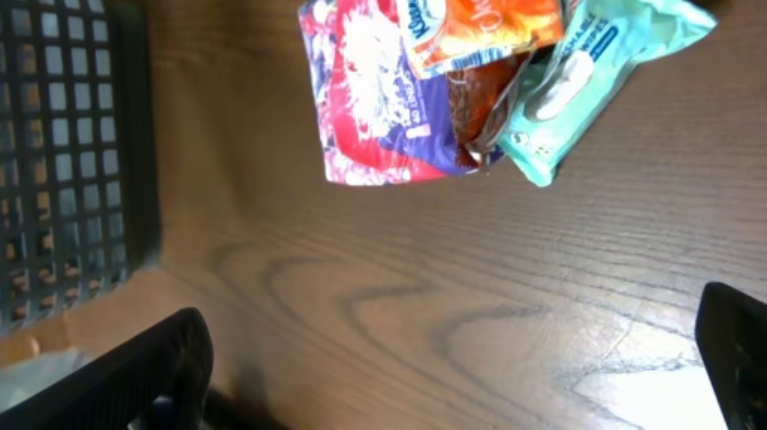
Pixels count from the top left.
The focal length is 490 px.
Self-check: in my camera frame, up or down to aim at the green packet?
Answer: up
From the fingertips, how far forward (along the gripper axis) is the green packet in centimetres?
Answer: 15.3
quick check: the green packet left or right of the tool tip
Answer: right
